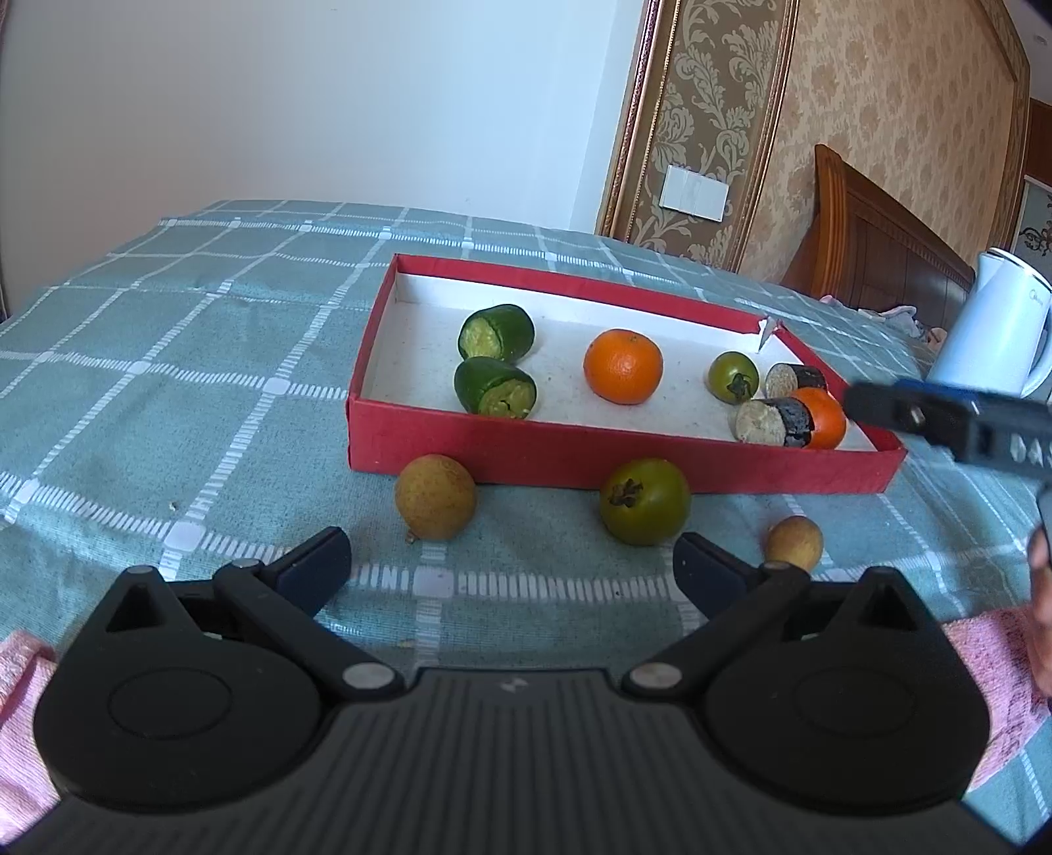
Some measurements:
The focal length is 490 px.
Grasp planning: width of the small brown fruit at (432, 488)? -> 1.0 inches
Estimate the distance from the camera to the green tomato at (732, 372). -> 11.0 inches
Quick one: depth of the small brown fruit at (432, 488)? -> 6.1 inches
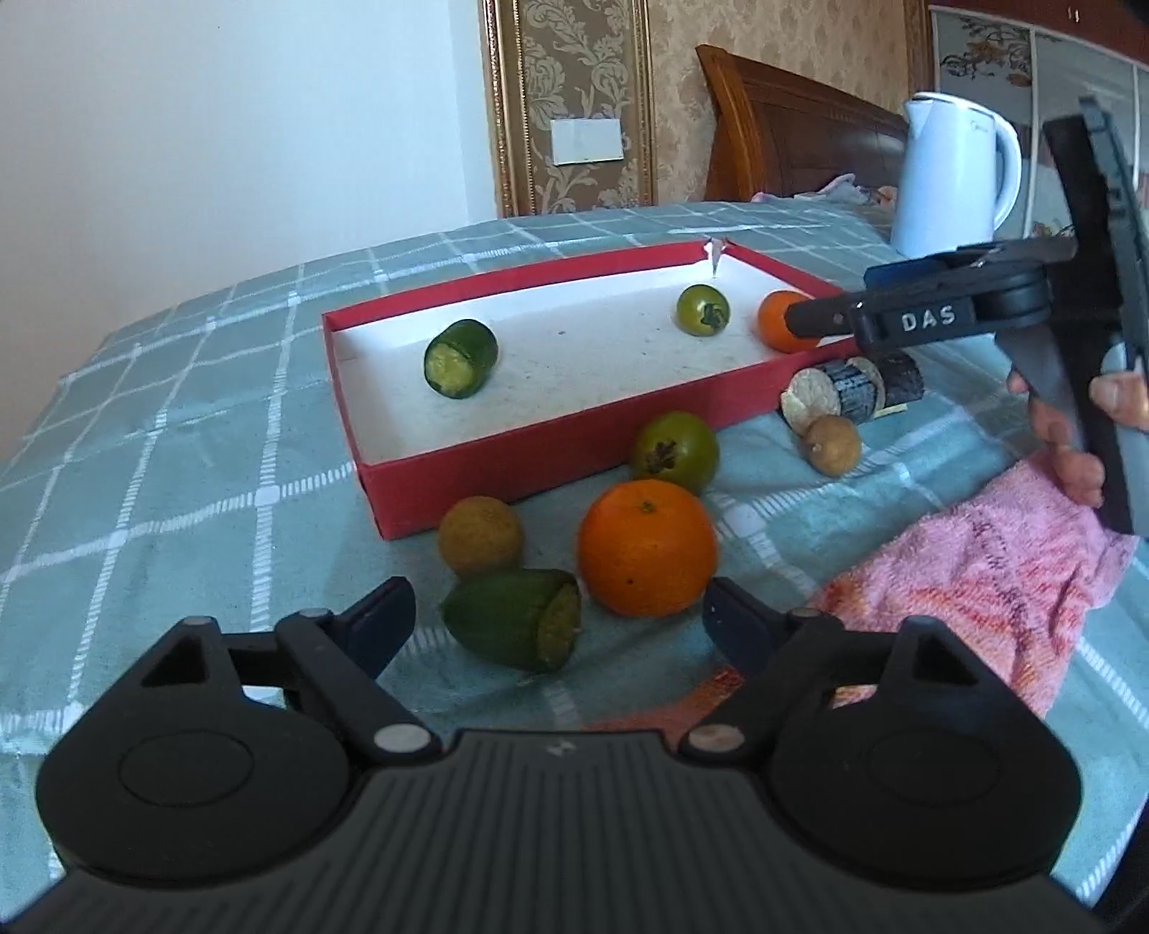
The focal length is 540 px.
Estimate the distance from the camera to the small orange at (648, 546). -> 5.6 inches
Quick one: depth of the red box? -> 13.1 inches
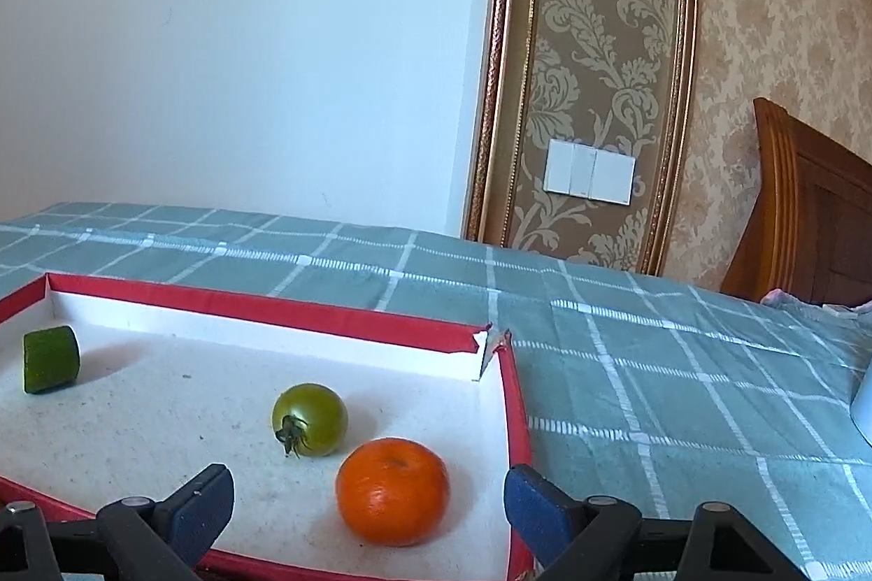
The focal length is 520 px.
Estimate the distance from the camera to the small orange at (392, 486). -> 7.1 inches
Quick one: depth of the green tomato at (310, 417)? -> 8.8 inches
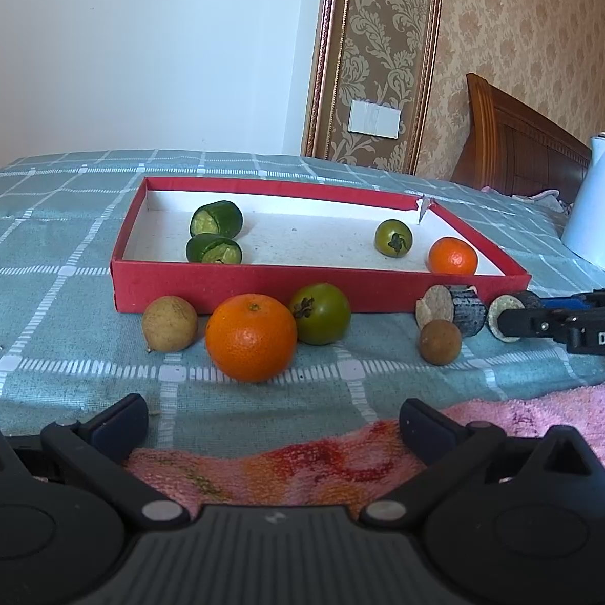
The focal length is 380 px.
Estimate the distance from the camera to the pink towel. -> 4.9 inches
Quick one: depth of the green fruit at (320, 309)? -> 7.6 inches
